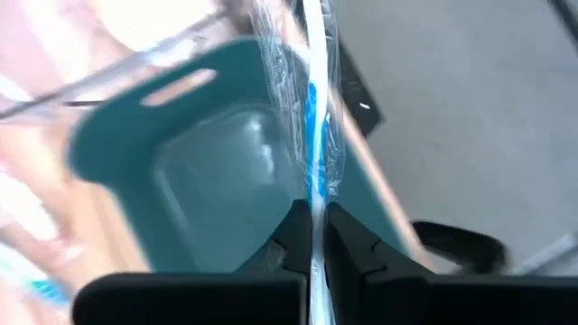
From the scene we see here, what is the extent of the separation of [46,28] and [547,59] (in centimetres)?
162.4

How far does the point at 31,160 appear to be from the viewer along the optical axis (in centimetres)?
22.8

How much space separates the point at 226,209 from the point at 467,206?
1.177 meters

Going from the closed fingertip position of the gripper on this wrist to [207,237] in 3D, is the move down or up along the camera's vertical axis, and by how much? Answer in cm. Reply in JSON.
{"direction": "down", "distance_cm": 4.0}

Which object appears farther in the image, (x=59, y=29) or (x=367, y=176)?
(x=59, y=29)

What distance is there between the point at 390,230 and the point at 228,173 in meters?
0.130

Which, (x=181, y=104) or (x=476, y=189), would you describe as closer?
(x=181, y=104)

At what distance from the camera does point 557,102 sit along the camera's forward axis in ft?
3.904

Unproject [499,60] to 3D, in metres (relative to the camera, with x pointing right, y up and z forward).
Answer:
(0.862, 0.424, 1.185)

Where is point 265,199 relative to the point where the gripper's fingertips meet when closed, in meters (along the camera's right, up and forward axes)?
(-0.029, -0.011, 0.127)

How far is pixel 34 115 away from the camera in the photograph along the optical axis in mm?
231

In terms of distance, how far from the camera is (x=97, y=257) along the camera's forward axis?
0.227 meters

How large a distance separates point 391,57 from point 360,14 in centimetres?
20.8

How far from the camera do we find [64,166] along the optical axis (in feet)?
0.755

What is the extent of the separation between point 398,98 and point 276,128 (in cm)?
102.7

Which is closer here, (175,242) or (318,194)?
(318,194)

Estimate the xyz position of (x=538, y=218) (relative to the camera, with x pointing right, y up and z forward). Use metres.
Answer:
(0.992, -0.215, 1.151)

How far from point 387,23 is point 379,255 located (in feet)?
4.245

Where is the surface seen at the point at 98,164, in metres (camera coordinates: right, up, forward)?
(-0.113, -0.001, 0.173)

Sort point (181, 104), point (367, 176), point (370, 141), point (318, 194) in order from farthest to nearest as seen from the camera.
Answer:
point (370, 141), point (181, 104), point (367, 176), point (318, 194)

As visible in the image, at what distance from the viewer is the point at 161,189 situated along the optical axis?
22.7 cm

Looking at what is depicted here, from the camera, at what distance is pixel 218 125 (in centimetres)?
23.7

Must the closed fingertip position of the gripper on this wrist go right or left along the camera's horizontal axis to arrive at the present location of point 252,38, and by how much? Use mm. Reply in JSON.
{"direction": "left", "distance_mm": 31}

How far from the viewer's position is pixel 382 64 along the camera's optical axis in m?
1.145

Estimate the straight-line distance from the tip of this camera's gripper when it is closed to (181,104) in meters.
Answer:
0.133

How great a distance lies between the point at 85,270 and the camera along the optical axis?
0.738 feet

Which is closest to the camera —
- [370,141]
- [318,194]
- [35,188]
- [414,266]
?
[414,266]
